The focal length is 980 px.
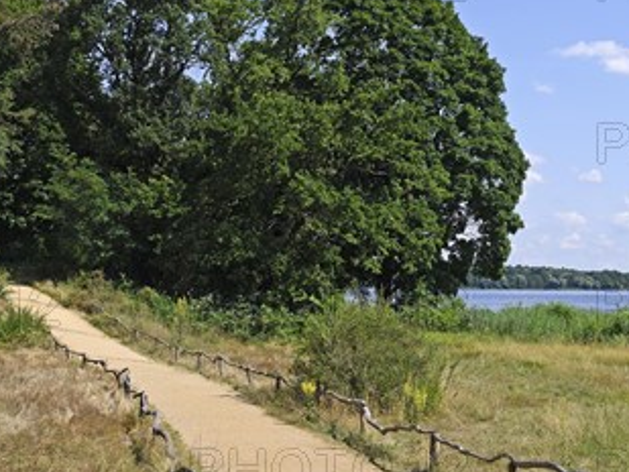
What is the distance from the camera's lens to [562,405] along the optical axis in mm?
19433

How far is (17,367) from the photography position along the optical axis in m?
25.3

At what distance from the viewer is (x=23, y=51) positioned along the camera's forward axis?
34966 millimetres

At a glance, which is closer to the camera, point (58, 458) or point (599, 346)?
point (58, 458)

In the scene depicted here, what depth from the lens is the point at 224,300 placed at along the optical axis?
1645 inches

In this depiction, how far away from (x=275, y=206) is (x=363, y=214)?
3.88 m

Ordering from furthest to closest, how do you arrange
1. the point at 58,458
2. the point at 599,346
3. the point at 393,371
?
the point at 599,346 → the point at 393,371 → the point at 58,458

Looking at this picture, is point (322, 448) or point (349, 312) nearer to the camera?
point (322, 448)

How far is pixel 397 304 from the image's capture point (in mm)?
44117

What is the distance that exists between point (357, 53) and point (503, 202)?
9.73 metres

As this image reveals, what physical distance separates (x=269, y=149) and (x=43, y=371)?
17.6 metres

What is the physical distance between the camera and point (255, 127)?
131 ft

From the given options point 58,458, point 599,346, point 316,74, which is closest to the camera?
point 58,458

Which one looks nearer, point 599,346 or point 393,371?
point 393,371

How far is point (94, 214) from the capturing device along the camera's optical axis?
45833 millimetres

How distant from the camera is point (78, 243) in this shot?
46037 mm

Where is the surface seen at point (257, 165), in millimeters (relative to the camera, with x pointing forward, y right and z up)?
(40557, -2334, 2912)

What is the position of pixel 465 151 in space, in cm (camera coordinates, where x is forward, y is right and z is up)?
(4495, 700, 393)

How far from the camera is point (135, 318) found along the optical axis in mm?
37453

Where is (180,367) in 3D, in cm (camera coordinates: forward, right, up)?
(2668, -357, -350)

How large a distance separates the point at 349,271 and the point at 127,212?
36.1 ft

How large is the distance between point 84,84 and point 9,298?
61.4 feet

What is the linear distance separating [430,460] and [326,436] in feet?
10.9
